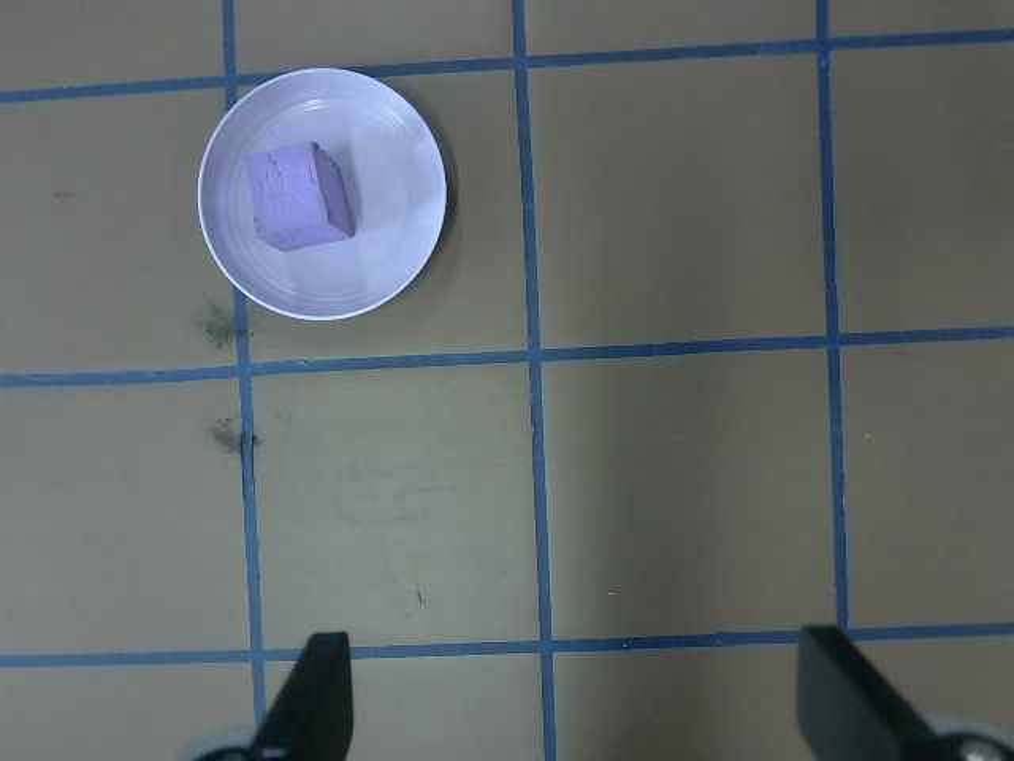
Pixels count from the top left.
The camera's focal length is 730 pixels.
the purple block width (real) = 73mm
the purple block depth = 541mm
